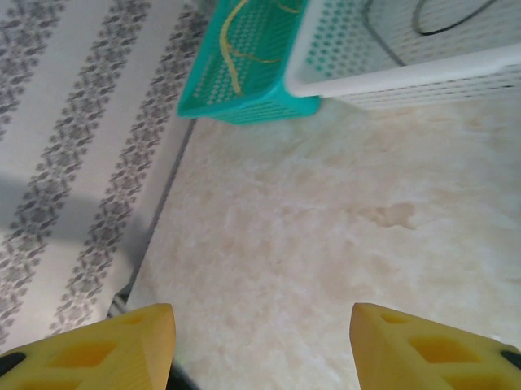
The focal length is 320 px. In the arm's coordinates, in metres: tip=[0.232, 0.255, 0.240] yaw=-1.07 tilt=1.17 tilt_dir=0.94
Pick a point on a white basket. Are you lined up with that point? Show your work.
White basket: at (470, 61)
Going straight down, the gripper lands at: (484, 357)
Error right in the image ≈ 0.073 m (as if seen from straight overhead; perspective puts the point's pixel left of the landing spot)
Error up in the image ≈ 0.160 m
Image right, in the arm's axes = (cos(yaw), sin(yaw)) = (cos(-1.07), sin(-1.07)) = (0.480, -0.877)
Image up, in the arm's axes = (-sin(yaw), cos(yaw)) = (0.877, 0.480)
Move = error right × image right + error up × image up = 0.073 × (0.480, -0.877) + 0.160 × (0.877, 0.480) = (0.175, 0.013) m
Goal = tip + move = (0.232, 0.255) + (0.175, 0.013) = (0.407, 0.268) m
Distance to move = √(0.175² + 0.013²) = 0.175 m
Lined up (within 0.02 m)? 0.175 ≥ 0.02, so no
